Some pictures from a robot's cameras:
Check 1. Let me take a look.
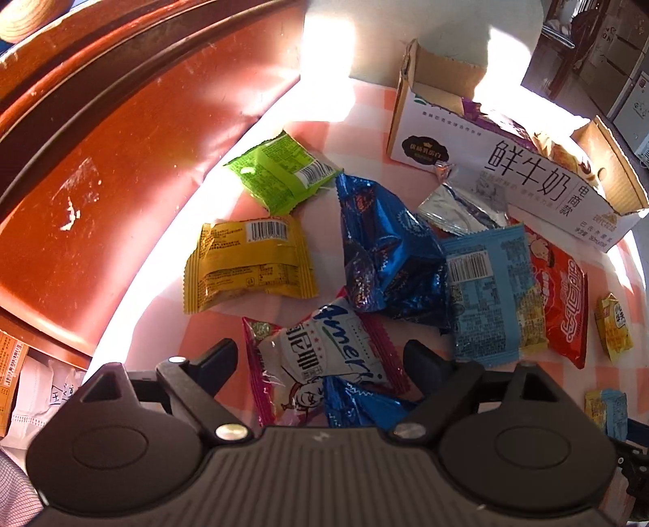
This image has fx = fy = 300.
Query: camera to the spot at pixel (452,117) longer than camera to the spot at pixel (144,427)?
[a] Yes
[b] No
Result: [a]
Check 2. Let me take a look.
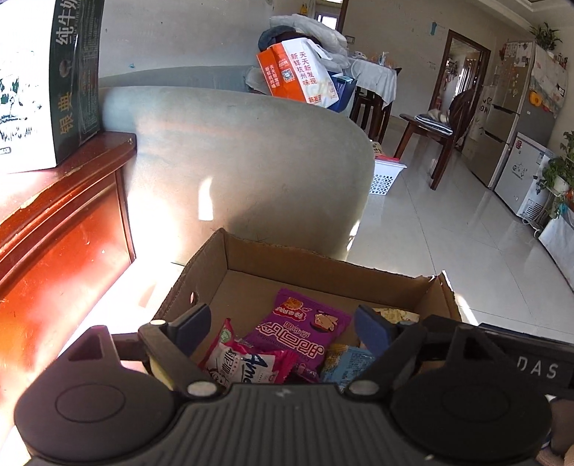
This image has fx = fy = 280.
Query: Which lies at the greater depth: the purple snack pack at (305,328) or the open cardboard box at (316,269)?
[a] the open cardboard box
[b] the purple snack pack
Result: [a]
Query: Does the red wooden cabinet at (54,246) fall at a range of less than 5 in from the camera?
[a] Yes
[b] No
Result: [b]
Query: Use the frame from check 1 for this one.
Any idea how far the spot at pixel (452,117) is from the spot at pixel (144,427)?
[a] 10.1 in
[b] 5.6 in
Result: [a]
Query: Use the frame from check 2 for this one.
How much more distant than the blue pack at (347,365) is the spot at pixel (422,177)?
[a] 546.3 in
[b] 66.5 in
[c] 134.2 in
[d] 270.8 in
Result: [b]
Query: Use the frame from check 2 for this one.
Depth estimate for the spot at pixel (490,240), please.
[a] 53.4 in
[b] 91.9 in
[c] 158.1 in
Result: [a]
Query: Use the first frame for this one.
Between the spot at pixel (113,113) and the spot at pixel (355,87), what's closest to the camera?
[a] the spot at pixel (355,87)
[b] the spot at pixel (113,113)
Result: [b]
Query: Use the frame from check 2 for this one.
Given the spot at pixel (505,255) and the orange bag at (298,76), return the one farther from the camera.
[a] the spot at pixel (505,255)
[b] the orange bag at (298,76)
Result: [a]
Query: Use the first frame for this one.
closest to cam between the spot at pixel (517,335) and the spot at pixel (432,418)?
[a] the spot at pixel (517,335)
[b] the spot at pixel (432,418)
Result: [b]
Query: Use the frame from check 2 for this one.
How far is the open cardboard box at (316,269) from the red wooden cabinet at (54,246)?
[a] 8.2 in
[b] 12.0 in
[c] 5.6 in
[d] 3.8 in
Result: [b]
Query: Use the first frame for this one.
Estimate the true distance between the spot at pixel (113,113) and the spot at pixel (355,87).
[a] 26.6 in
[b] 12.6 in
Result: [b]
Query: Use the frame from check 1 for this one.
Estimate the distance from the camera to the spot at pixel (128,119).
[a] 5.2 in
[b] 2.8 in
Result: [a]
